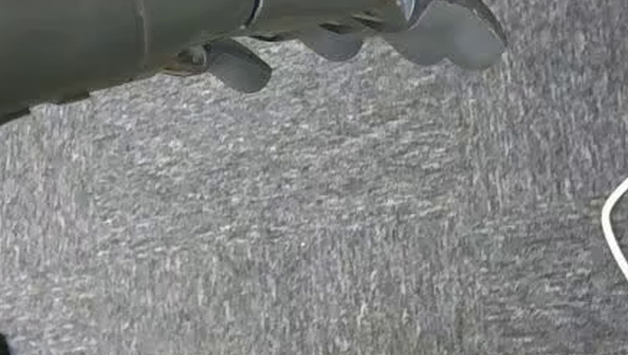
Between the point at (x=20, y=132) and the point at (x=121, y=337), which is nearer the lens? -> The point at (x=121, y=337).
How far off is the point at (x=578, y=76) from whoever took this picture (cm)? -> Around 65.1 cm.
How far are the point at (x=115, y=246) and the point at (x=428, y=265) from each other (cm)? -> Around 40.6 cm.
Quick one: the point at (x=428, y=265) nearer the lens than the point at (x=115, y=246)? Return a boolean. -> True
Distance of the point at (x=130, y=257) from the lens (cm)? -> Around 79.7 cm.
